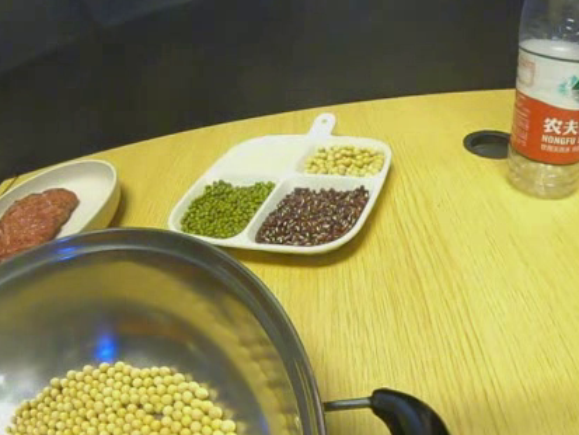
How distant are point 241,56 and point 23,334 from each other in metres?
0.423

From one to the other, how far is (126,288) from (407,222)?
196mm

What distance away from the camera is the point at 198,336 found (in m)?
0.225

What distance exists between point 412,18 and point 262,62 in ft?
0.615

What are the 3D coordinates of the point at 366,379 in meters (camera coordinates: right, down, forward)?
(0.038, 0.094, 0.216)

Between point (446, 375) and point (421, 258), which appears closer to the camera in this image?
point (446, 375)

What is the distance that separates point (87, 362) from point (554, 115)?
354mm

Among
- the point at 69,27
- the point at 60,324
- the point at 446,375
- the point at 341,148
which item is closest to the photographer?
the point at 446,375

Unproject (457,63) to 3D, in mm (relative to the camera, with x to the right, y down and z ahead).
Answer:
(197, -222, 505)

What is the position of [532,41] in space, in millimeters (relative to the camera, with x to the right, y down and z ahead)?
(153, -139, 250)

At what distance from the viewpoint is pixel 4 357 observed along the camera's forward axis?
239 mm

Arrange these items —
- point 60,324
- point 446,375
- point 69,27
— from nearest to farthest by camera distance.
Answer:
point 446,375
point 60,324
point 69,27

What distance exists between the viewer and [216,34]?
507 millimetres

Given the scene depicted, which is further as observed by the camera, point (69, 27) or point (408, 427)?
point (69, 27)

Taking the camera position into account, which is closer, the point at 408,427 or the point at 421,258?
the point at 408,427

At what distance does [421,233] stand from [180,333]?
0.177m

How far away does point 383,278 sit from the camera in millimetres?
275

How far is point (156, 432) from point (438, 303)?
17.7 cm

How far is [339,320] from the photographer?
0.255m

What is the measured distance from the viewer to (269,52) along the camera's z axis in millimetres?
519

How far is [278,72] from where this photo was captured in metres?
0.533

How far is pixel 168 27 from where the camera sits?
0.502 m

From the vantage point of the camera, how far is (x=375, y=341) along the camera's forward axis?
0.235 m
